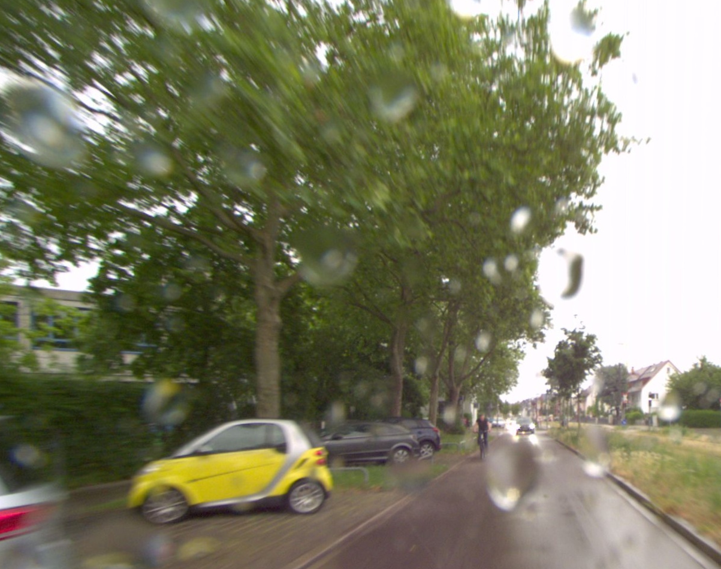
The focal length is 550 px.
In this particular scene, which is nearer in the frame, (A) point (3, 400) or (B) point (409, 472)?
(A) point (3, 400)

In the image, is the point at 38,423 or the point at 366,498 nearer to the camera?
the point at 366,498

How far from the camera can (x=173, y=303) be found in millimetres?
18811

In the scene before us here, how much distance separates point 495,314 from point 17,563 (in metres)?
22.3

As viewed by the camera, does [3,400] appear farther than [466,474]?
No

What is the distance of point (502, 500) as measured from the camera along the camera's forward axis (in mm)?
9694

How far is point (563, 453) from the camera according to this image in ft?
70.6

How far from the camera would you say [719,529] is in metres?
5.35

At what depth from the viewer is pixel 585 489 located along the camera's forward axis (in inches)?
424

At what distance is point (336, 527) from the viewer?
7991 millimetres

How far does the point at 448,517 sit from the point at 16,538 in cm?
614

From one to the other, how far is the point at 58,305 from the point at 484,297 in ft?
62.4

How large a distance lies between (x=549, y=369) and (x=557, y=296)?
8150mm

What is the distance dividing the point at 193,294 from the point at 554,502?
1568 centimetres

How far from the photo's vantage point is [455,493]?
11.0m

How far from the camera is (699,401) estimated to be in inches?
2167

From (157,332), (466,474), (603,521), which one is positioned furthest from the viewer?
(157,332)

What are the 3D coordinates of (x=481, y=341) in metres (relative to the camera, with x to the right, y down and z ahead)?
(9.42, 4.12, 42.33)

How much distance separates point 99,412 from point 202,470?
5.81m

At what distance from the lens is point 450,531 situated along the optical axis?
7360 mm

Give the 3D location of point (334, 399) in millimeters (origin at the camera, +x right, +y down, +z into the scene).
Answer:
(-1123, 5591, 27683)

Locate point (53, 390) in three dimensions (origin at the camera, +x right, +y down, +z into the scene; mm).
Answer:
(-5973, 2373, 13361)

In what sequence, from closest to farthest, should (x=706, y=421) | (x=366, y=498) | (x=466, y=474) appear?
(x=366, y=498) < (x=466, y=474) < (x=706, y=421)
